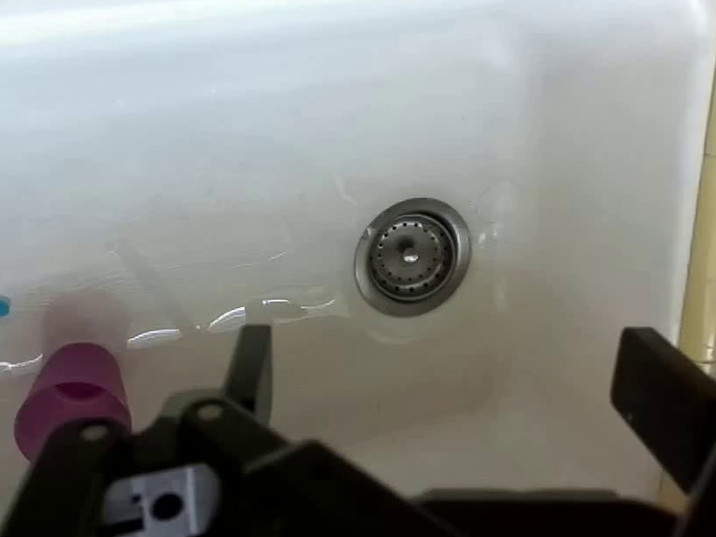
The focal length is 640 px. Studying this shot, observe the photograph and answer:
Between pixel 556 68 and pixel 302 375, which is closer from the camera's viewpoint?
pixel 556 68

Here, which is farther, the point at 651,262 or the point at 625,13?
the point at 651,262

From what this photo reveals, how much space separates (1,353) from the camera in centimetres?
48.1

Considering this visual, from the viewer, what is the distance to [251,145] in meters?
0.489

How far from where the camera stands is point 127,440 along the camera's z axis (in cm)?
10.5

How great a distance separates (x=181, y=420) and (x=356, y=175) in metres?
0.429

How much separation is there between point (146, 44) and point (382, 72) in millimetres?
177

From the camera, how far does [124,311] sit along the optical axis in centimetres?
50.2

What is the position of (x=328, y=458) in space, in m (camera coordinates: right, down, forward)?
(-0.004, 0.028, 0.094)

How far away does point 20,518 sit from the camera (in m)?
0.083

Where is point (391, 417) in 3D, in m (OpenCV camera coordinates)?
(0.032, 0.146, 0.626)

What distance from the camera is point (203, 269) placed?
51.2 cm

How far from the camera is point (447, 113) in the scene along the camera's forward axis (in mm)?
533

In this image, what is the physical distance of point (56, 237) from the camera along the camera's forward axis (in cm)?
46.5

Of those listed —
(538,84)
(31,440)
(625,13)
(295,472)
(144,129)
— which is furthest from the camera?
(538,84)

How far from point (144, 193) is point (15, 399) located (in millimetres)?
199

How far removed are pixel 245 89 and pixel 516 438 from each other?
17.23 inches

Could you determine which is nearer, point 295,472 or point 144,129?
point 295,472

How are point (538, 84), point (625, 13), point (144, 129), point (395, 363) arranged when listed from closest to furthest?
point (144, 129) < point (625, 13) < point (538, 84) < point (395, 363)

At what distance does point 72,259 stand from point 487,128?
0.352m

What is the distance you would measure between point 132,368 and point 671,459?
1.511 ft

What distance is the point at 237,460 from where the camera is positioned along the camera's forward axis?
99 mm

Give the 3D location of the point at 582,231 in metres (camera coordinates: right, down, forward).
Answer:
(0.198, -0.032, 0.581)
